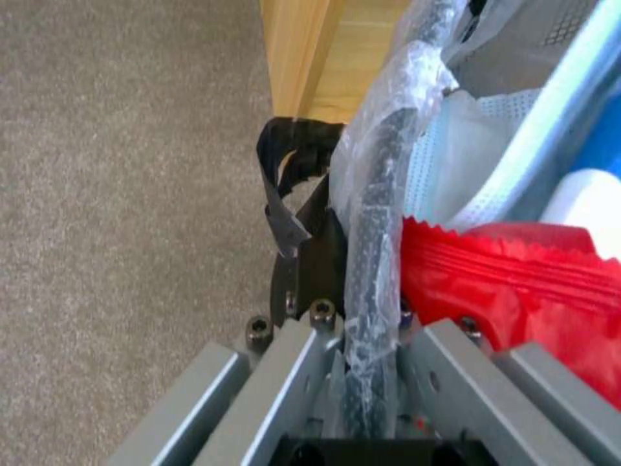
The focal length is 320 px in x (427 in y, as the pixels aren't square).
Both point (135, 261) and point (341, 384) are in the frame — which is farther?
point (135, 261)

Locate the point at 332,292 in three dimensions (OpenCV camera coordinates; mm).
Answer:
(9, 16, 117)

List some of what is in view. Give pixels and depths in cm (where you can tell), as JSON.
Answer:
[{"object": "glossy red wrapper", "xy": [518, 284]}, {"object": "crinkled translucent plastic liner", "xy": [381, 129], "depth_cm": 11.1}]

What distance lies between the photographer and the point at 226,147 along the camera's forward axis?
0.455m

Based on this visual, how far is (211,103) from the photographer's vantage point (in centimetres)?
46.4

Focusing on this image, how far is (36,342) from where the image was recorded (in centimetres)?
34.7

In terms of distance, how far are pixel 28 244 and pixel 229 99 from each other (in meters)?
0.285

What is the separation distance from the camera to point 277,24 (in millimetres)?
445

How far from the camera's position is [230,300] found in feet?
1.348

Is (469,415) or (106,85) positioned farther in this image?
(106,85)

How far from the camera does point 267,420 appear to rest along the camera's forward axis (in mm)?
68

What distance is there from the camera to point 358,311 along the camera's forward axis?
0.095m

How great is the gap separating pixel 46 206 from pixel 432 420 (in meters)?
0.463

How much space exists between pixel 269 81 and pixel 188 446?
48.1cm

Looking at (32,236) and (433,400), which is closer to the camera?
(433,400)

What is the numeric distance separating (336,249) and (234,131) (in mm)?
377

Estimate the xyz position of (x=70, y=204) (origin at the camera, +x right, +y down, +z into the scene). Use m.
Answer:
(-0.295, -0.029, 0.388)

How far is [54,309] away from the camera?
0.359m
